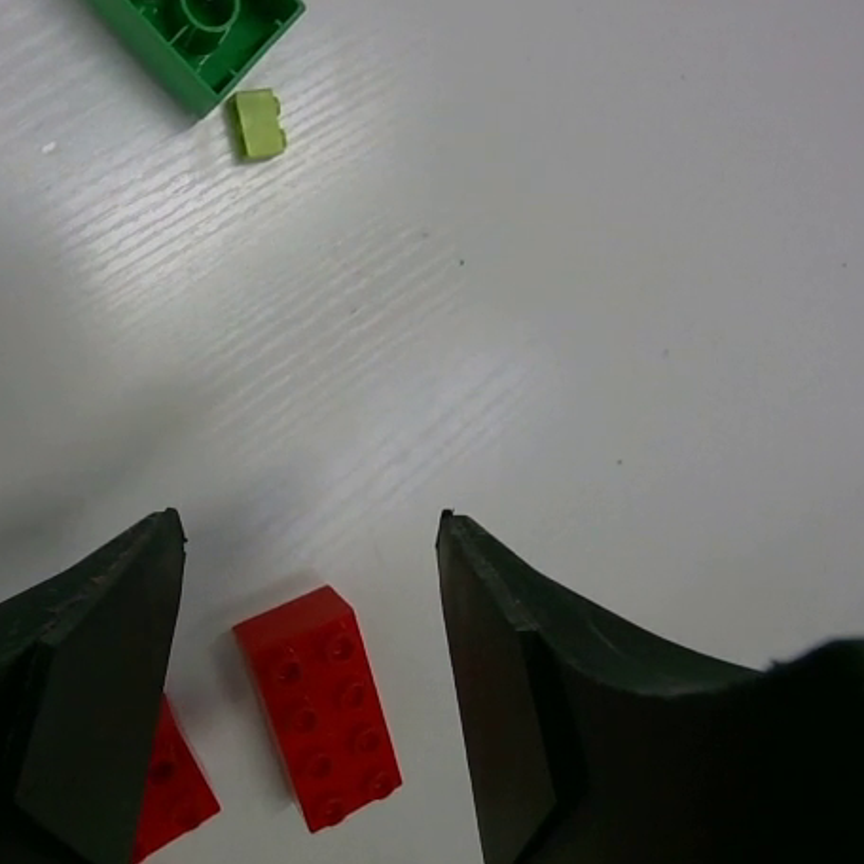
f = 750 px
Sorting the red plastic brick at pixel [306, 652] and the small yellow-green lego at pixel [254, 112] by pixel row counted from the top, smallest first, which ends up first in the list: the small yellow-green lego at pixel [254, 112] or the red plastic brick at pixel [306, 652]? -> the small yellow-green lego
Were the photo printed and hung upside down on a wall, which of the small yellow-green lego at pixel [254, 112] or the red plastic brick at pixel [306, 652] would be seen nearer the floor? -> the small yellow-green lego
